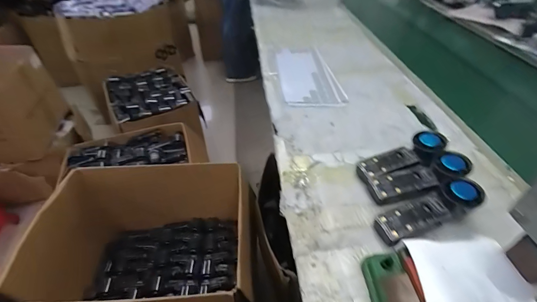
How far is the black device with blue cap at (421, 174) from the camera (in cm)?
46.7
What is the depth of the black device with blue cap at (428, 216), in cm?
42.8
